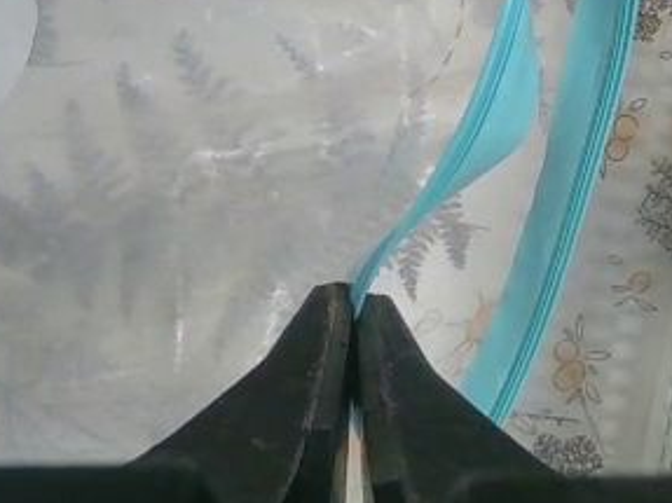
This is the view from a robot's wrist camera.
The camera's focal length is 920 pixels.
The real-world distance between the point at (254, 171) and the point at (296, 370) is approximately 0.18 metres.
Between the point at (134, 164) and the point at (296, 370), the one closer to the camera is the point at (296, 370).
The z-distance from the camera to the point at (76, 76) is 0.26 metres.
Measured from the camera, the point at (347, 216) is 0.29 metres away.
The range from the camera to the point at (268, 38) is 0.27 metres.
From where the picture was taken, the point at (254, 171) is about 0.28 metres away.
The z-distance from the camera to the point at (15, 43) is 0.25 metres.
